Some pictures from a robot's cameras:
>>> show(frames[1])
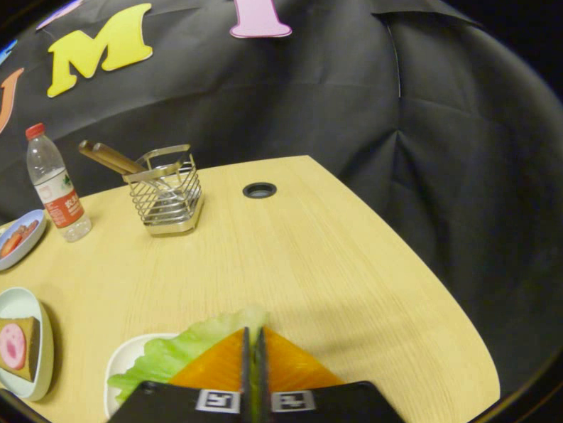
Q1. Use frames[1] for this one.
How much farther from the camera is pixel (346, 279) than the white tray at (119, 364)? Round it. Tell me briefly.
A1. Close to 0.12 m.

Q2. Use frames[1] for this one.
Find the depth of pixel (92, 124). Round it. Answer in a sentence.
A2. The depth is 0.44 m.

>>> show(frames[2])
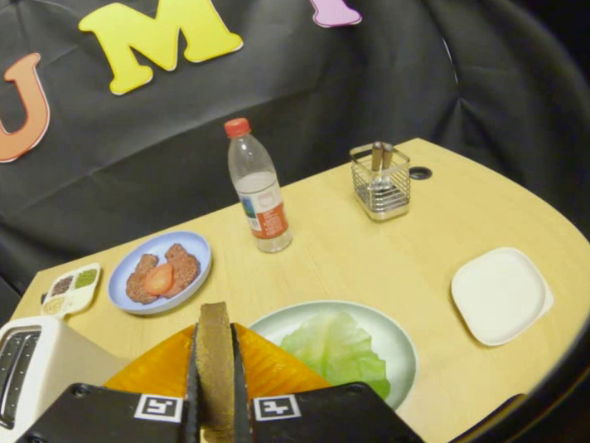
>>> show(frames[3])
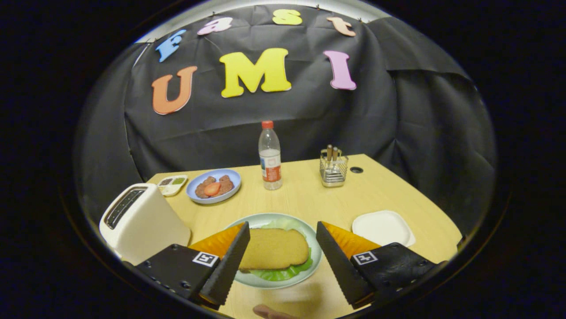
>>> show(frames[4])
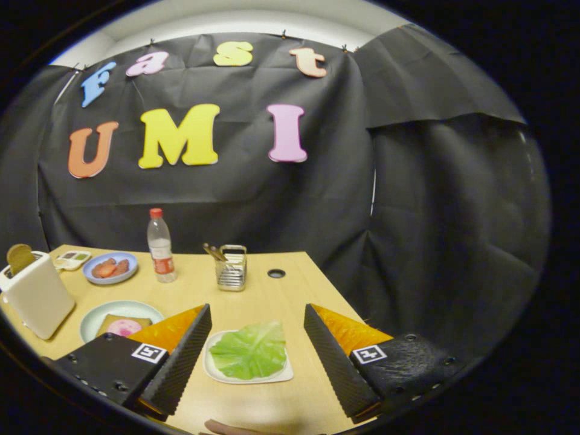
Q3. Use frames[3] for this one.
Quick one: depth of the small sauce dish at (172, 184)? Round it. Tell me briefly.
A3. 0.44 m or so.

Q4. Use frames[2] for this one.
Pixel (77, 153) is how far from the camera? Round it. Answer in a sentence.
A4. Its depth is about 0.50 m.

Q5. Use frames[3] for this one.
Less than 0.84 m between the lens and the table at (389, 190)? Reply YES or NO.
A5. YES

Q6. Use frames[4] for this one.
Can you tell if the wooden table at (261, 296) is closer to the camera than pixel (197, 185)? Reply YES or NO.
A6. YES

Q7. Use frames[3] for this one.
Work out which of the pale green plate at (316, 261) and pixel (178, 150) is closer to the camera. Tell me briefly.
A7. The pale green plate at (316, 261).

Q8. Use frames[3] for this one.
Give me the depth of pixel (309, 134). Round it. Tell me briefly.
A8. 0.77 m from the camera.

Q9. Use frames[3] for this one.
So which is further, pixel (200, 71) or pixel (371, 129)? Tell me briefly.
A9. Pixel (371, 129).

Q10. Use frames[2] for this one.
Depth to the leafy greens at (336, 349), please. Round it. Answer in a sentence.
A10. It's 0.24 m away.

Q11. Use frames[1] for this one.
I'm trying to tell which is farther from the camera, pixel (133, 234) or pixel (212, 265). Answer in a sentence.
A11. That's pixel (133, 234).

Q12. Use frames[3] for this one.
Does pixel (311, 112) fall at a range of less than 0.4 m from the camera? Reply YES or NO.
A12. NO

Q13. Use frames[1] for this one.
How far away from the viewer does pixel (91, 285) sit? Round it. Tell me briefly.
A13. Approximately 0.20 m.

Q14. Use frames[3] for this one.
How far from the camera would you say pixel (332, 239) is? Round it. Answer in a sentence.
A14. It's roughly 0.10 m from the lens.

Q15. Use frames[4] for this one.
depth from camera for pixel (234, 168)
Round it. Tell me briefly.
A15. About 0.78 m from the camera.

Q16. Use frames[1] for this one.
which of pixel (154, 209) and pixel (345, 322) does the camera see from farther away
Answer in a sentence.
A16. It's pixel (154, 209).

